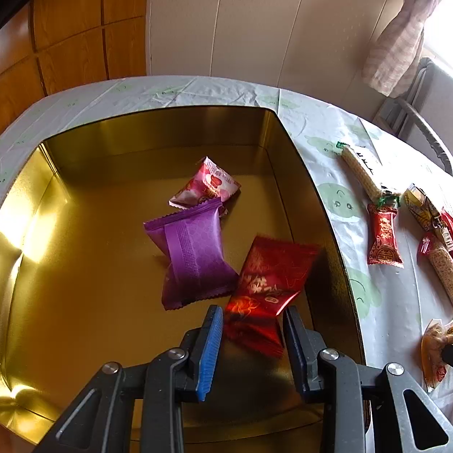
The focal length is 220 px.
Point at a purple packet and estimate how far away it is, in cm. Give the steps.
Position in the image: (187, 236)
Edges: (182, 210), (202, 299)
Apparent size = sqrt((202 - 182)**2 + (299 - 210)**2) = 91 px
Actual size ~ 6.1 cm
Distance = focal length * actual size / apparent size = 220 * 6.1 / 91 = 14.7 cm
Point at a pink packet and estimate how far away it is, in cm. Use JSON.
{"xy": [212, 182], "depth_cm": 16.7}
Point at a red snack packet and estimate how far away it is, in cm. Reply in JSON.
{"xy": [383, 252], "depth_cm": 18.7}
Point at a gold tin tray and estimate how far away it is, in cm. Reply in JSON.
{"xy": [67, 296], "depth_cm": 13.1}
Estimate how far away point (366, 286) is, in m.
0.175
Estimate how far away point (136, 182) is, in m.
0.189
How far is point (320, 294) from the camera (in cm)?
13.9
